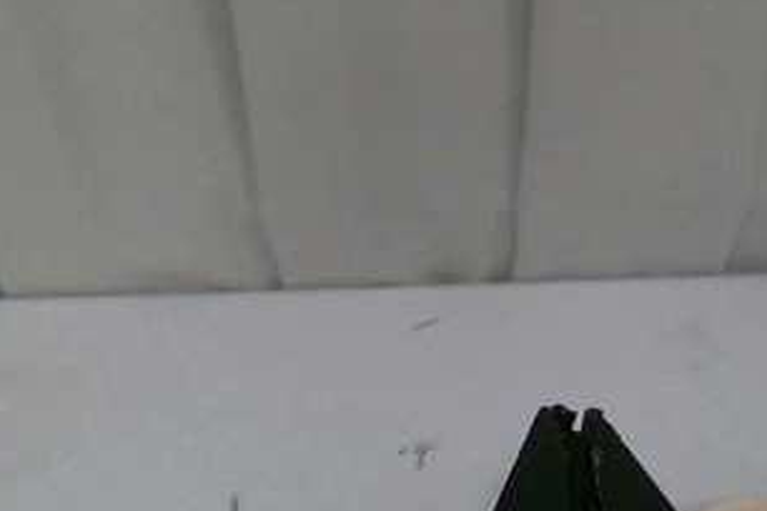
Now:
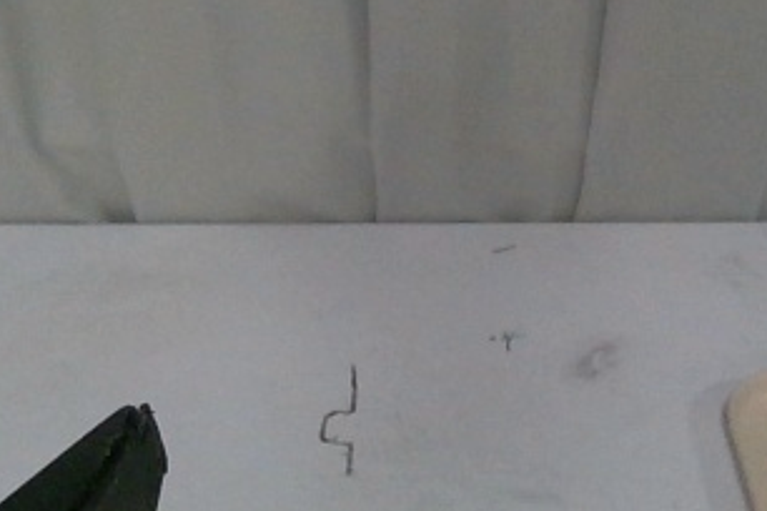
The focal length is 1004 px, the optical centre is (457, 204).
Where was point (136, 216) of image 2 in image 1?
[3, 290]
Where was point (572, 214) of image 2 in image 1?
[509, 272]
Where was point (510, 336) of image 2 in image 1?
[424, 448]
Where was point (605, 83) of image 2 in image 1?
[532, 139]
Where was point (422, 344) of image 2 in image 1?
[318, 462]
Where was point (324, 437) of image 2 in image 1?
out of view
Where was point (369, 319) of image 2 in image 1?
[259, 427]
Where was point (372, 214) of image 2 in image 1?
[272, 283]
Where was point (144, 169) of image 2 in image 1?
out of view
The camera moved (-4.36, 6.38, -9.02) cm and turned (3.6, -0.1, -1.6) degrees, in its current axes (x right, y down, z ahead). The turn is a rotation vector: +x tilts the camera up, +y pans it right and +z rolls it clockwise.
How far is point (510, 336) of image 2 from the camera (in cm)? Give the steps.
Match in image 1: (424, 448)
Lens distortion: small
Corrected for the turn = (424, 448) rotated by (-3.6, 0.1, 1.6) degrees = (417, 515)
Disparity in y = 515 − 336 = 179 px
Pixels from centre = 515 − 204 = 311 px
Depth = (focal length × move down − pixels from centre × move ahead) / disparity = (1004 × 6.38 − 311 × (-9.02)) / 179 = (6405.52 − (-2805.22)) / 179 = 9210.74 / 179 = 51.5 cm
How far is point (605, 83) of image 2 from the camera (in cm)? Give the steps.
Match in image 1: (532, 139)
Lens distortion: small
Corrected for the turn = (532, 139) rotated by (-3.6, 0.1, 1.6) degrees = (535, 204)
Disparity in y = 204 − 83 = 121 px
Pixels from centre = 204 − 204 = 0 px
Depth = (focal length × move down − pixels from centre × move ahead) / disparity = (1004 × 6.38 − 0 × (-9.02)) / 121 = (6405.52 − 0) / 121 = 6405.52 / 121 = 52.9 cm
